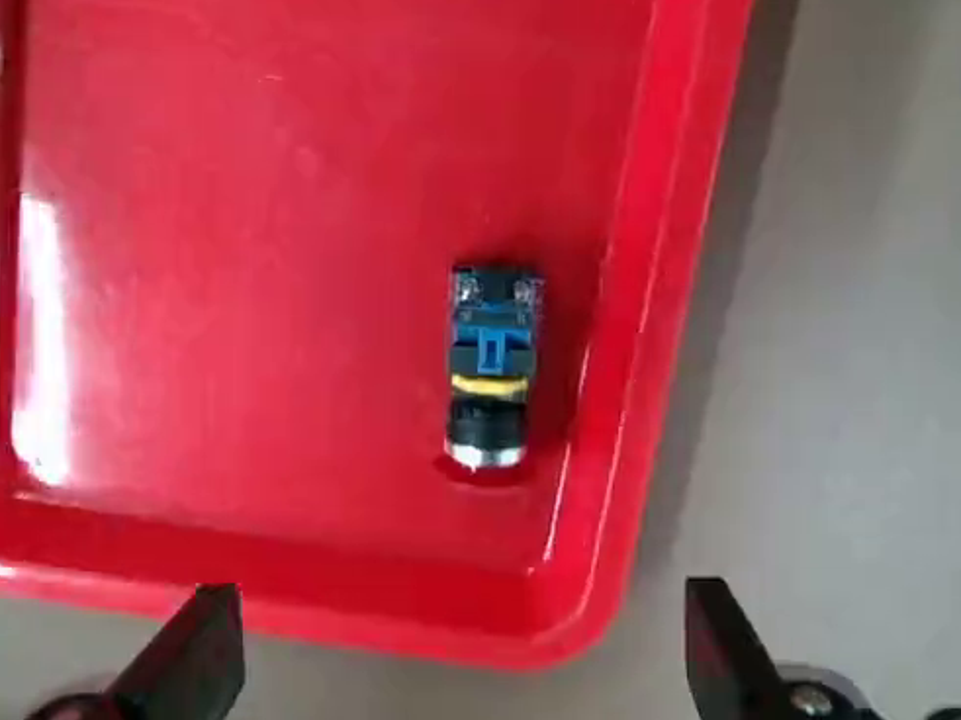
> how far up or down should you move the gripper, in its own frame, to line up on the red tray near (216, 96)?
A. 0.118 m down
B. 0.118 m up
B. 0.118 m up
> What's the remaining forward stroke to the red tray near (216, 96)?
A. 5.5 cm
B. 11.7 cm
B. 11.7 cm
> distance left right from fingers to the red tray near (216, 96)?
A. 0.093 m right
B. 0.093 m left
B. 0.093 m left
